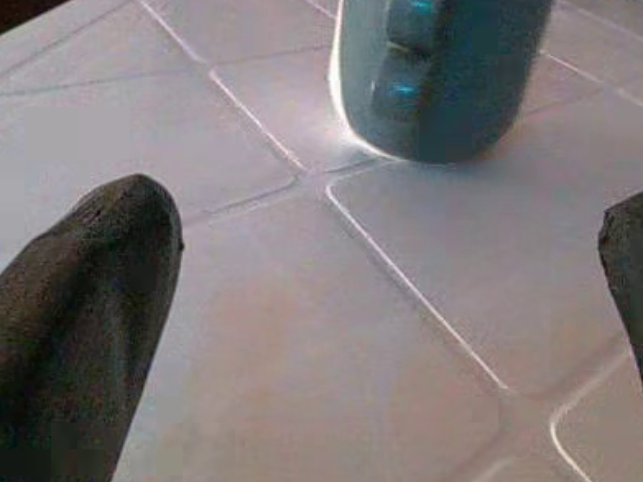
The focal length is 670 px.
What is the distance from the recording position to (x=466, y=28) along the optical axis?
0.20 meters

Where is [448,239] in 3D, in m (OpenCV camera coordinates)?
(0.039, -0.001, 0.203)

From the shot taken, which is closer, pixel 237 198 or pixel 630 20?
pixel 237 198

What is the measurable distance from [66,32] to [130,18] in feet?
0.12

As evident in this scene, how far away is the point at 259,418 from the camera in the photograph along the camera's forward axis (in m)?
0.14

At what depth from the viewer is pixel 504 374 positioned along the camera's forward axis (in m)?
0.16

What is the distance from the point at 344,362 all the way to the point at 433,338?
0.083 ft

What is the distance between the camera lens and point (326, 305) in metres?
0.17

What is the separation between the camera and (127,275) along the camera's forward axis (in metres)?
0.08

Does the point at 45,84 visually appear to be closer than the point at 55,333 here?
No

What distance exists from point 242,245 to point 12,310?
0.406ft

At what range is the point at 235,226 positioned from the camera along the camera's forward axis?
19.6 centimetres

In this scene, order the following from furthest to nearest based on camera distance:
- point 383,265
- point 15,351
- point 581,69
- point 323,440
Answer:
point 581,69, point 383,265, point 323,440, point 15,351

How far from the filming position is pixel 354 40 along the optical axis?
225mm

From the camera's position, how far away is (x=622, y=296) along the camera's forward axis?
0.313ft

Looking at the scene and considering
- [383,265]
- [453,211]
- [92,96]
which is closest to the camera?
[383,265]

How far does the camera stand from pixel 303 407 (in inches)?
5.77

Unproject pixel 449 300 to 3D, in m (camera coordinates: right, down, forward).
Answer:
(0.035, 0.016, 0.181)

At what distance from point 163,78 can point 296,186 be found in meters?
0.10

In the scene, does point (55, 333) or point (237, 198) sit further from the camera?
point (237, 198)

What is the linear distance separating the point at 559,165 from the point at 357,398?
149 mm

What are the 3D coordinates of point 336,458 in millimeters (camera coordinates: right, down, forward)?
(3, 43, 137)

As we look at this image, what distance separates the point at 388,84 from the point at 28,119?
0.416 feet
